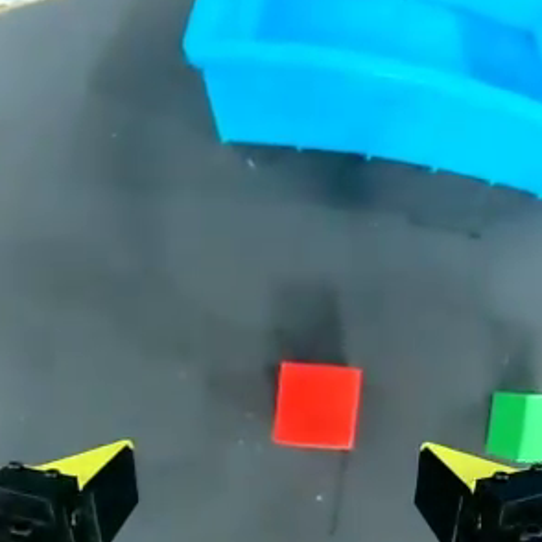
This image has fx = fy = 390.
Operator: Would it be wrong to deny that the small green cube located at (528, 424) is to the left of the small red cube located at (319, 397), from the camera's perspective?
1) no
2) yes
Robot: 1
Operator: If the gripper were directly over the small red cube located at (319, 397) but should be over the small green cube located at (528, 424), which way should it shift to correct the error, right or left?
1) left
2) right
Robot: 2
